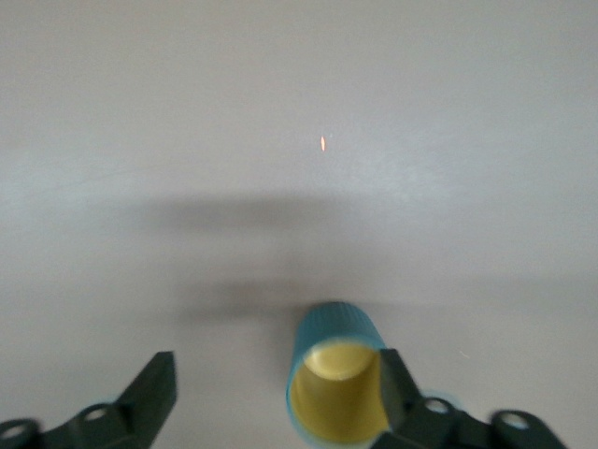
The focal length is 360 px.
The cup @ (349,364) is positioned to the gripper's right.
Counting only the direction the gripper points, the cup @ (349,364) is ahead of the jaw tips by 15.8 cm.
